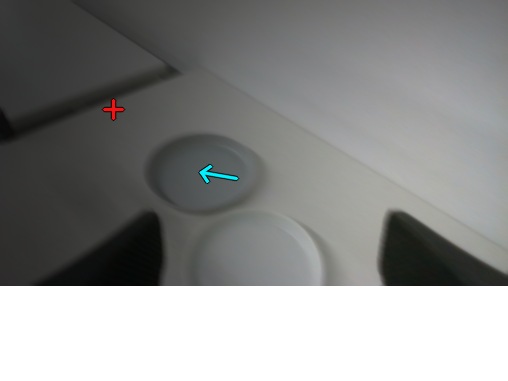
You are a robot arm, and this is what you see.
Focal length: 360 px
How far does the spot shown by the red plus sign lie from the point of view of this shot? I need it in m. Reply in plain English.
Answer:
From the look of it, the spot shown by the red plus sign is 0.732 metres from the camera.
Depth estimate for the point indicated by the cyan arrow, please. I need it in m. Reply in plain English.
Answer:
Relative to the camera, the point indicated by the cyan arrow sits at a depth of 0.624 metres.
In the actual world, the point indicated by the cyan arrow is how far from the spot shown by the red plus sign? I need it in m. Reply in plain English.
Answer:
The actual distance between the point indicated by the cyan arrow and the spot shown by the red plus sign is close to 0.250 metres.
